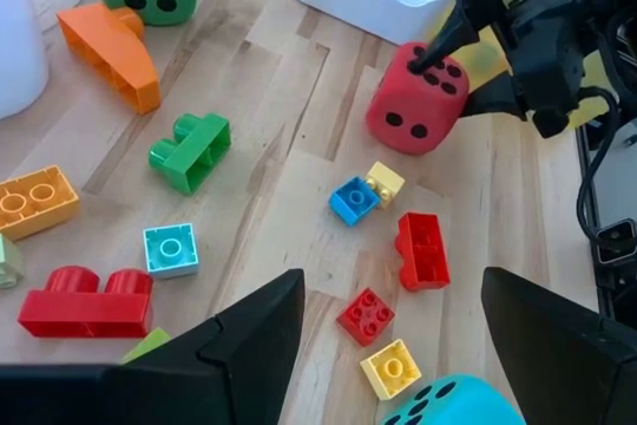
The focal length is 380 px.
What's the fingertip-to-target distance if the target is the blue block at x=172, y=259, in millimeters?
210 mm.
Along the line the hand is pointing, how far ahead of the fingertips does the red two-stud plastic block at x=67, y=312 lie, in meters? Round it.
0.09 m.
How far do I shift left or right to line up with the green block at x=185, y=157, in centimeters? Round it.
15 cm to the left.
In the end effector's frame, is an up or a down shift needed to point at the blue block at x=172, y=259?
Down.
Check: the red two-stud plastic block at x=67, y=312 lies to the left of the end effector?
Yes.
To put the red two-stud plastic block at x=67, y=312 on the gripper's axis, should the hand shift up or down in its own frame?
Down.
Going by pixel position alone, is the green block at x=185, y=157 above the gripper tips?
Yes.
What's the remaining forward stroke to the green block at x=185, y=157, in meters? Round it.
0.19 m.
